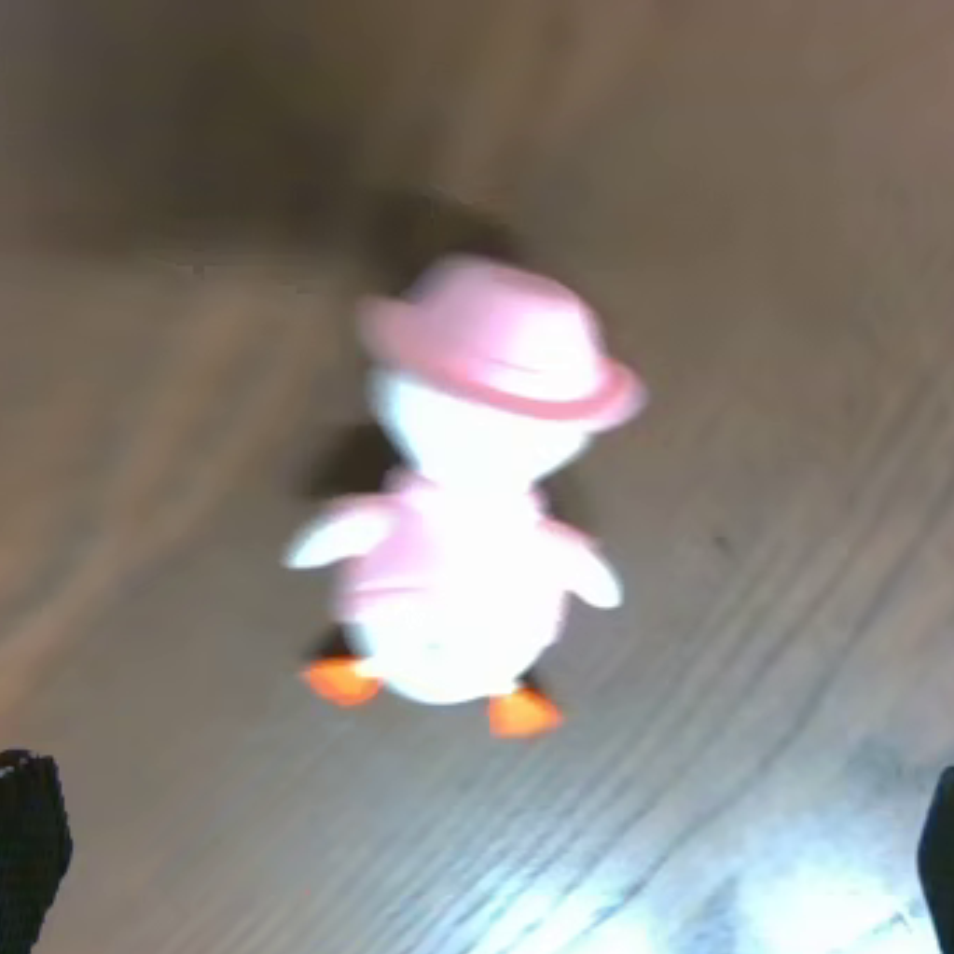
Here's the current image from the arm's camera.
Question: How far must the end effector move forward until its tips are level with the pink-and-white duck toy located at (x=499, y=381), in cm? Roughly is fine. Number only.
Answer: 12

